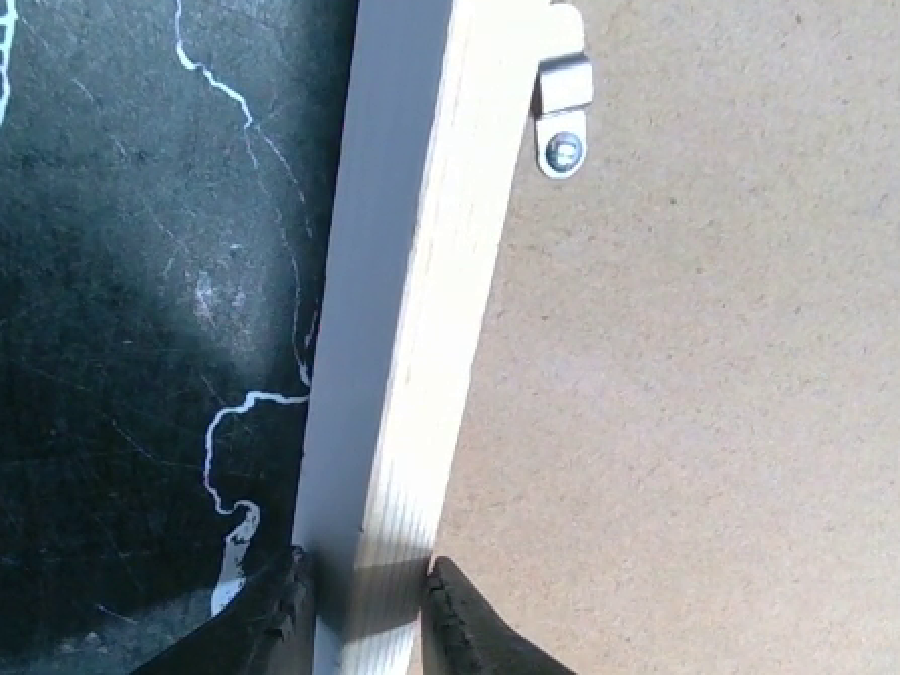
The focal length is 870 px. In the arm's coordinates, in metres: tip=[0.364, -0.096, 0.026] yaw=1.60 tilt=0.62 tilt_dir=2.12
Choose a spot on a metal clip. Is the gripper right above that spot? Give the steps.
Metal clip: pixel (562, 95)
Where the gripper would land: (365, 565)
Error right in the picture ≈ 0.034 m
Error up in the picture ≈ 0.073 m
Picture right, in the arm's axes = (cos(yaw), sin(yaw)) = (cos(1.60), sin(1.60)) = (-0.029, 1.000)
Picture up, in the arm's axes = (-sin(yaw), cos(yaw)) = (-1.000, -0.029)
Move = error right × picture right + error up × picture up = 0.034 × (-0.029, 1.000) + 0.073 × (-1.000, -0.029) = (-0.074, 0.032) m
Target = tip + move = (0.364, -0.096) + (-0.074, 0.032) = (0.290, -0.064) m
Length of the move = √((-0.074)² + 0.032²) = 0.081 m
Lined up (within 0.02 m)? 0.081 ≥ 0.02, so no
